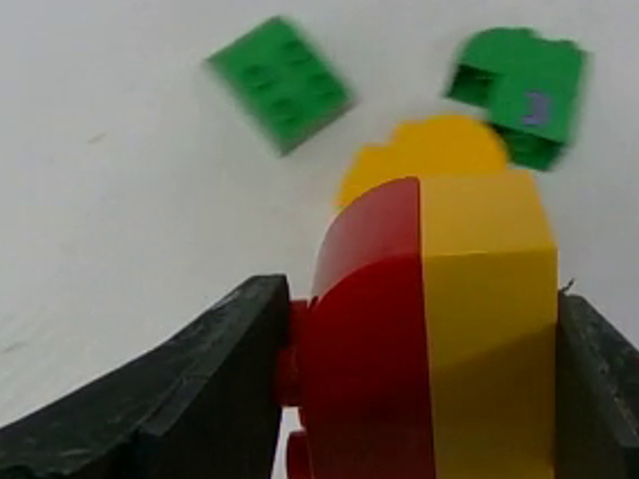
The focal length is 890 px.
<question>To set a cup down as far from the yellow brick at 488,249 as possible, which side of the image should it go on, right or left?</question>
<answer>Left.</answer>
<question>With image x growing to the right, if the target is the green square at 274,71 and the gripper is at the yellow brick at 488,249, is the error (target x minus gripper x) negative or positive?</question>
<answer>Negative.</answer>
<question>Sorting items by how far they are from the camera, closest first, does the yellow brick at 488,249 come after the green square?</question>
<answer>No.</answer>
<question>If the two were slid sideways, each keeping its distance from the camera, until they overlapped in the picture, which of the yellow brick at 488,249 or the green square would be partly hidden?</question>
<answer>The green square.</answer>
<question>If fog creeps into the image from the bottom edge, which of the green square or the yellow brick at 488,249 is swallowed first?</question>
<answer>The yellow brick.</answer>
